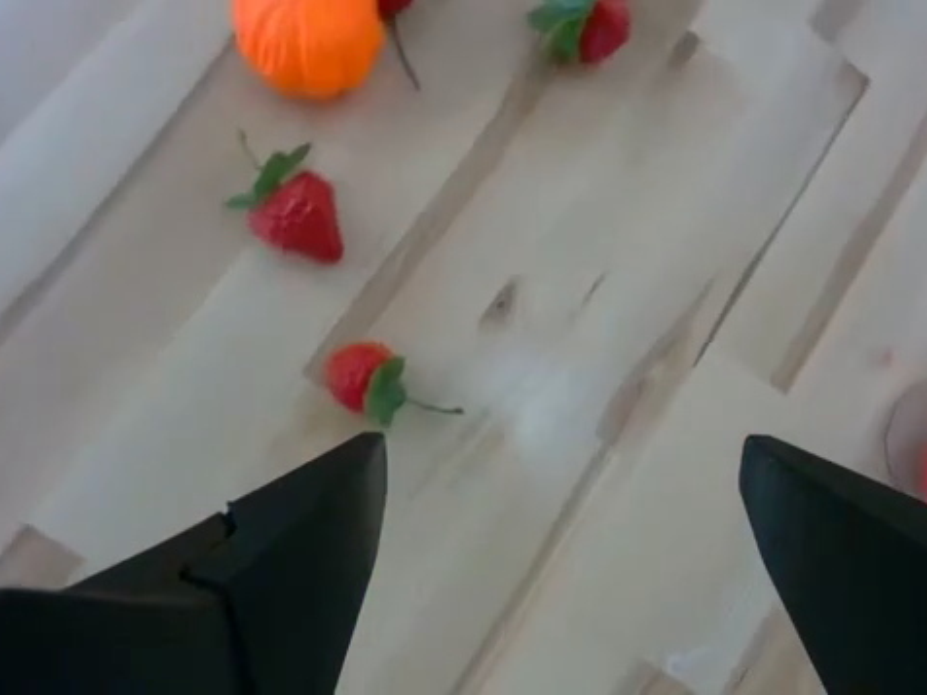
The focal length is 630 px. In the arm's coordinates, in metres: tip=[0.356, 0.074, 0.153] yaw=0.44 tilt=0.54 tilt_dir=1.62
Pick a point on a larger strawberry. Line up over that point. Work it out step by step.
Larger strawberry: at (291, 201)
Going straight down, the gripper lands at: (455, 453)
Gap right in the image ≈ -0.062 m
Gap up in the image ≈ 0.086 m
Image right, in the arm's axes = (cos(yaw), sin(yaw)) = (cos(0.44), sin(0.44)) = (0.905, 0.426)
Image up, in the arm's axes = (-sin(yaw), cos(yaw)) = (-0.426, 0.905)
Move = gap right × image right + gap up × image up = -0.062 × (0.905, 0.426) + 0.086 × (-0.426, 0.905) = (-0.093, 0.051) m
Goal = tip + move = (0.356, 0.074) + (-0.093, 0.051) = (0.263, 0.125) m
Distance to move = √((-0.093)² + 0.051²) = 0.106 m
Already lined up (within 0.02 m)? 0.106 ≥ 0.02, so no
